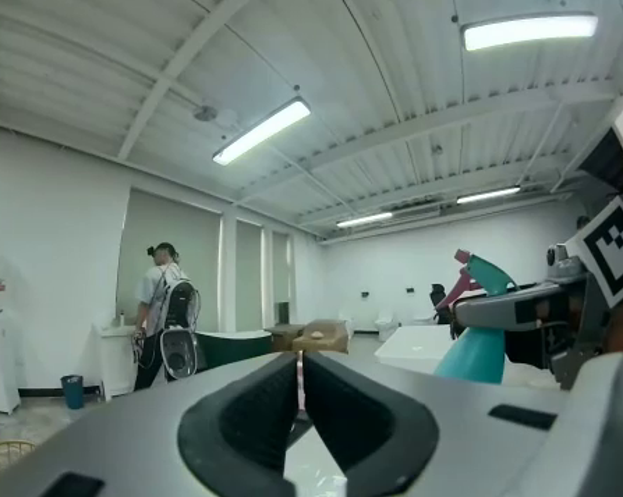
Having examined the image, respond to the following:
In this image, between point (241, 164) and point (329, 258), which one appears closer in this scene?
point (241, 164)

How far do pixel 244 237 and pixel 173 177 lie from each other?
1.614 meters

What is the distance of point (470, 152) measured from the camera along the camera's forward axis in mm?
2449

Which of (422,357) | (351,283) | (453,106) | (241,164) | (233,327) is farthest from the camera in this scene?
(351,283)

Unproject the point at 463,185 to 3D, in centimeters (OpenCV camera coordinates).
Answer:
(247.2, -99.0, 295.7)

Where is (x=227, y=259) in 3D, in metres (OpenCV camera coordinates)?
(-1.312, 0.182, 3.128)

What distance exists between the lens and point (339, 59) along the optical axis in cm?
127.9

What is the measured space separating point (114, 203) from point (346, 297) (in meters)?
4.564

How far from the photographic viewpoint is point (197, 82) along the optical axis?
1.307 metres

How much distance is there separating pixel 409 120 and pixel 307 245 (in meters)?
3.525

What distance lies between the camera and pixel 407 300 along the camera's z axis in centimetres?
417.3

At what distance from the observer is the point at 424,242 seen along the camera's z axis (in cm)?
415.5

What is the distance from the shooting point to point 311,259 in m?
5.056

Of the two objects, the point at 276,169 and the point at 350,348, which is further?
the point at 350,348

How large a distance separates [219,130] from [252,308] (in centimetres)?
285.2

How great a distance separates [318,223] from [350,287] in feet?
5.342

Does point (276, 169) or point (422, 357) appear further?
point (276, 169)

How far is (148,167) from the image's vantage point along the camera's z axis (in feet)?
6.720

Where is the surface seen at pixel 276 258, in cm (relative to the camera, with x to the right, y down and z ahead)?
(-72.4, 20.7, 430.6)

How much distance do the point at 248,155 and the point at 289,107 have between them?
1.208 metres

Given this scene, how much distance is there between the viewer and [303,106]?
4.604 ft

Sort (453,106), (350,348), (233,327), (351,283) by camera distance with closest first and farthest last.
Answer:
(453,106)
(233,327)
(350,348)
(351,283)

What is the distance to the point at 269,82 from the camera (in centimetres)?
144.5
